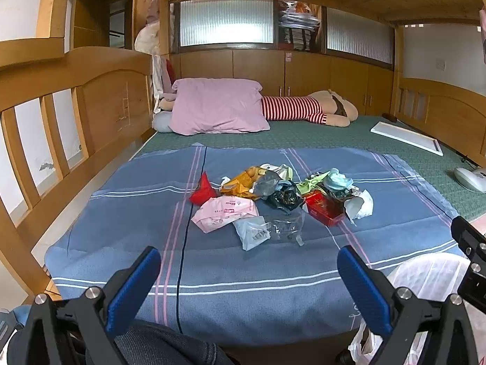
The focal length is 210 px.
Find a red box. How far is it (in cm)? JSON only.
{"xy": [327, 211], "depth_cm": 43.6}
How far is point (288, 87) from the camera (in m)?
1.47
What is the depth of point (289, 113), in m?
1.20
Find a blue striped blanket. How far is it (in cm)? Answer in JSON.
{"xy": [281, 291], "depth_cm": 29.8}
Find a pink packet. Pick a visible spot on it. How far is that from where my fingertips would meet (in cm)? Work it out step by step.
Where the fingertips would meet: at (247, 244), depth ≈ 13.1 cm
Pink packet: at (221, 211), depth ≈ 40.3 cm
Forward = object depth − fingertip depth = 40.3 − 13.1 = 27.2 cm
Right of the fingertips ≈ -5.1 cm
Down from the fingertips ≈ 0.9 cm
Distance = √(forward² + right² + down²) = √(27.2² + (-5.1)² + 0.9²) = 27.7 cm
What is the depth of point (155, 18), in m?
1.13
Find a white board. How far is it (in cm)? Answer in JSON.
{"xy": [395, 132], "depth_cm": 112.4}
